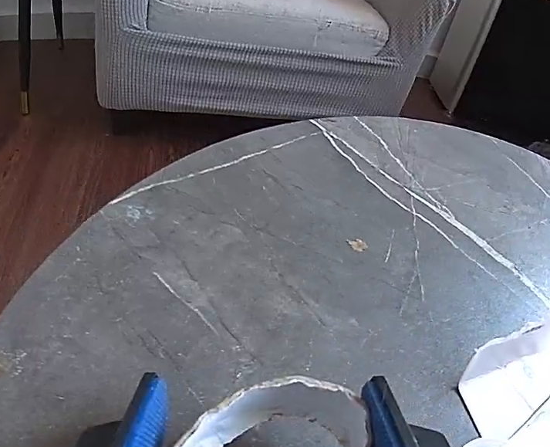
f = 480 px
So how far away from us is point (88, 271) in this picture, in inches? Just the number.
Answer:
6.2
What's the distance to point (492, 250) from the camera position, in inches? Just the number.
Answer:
8.3
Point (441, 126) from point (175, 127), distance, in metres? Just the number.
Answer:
0.911
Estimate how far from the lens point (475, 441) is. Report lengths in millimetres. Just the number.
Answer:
135
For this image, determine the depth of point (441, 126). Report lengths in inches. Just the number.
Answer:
11.3
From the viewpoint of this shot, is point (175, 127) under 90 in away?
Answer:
yes
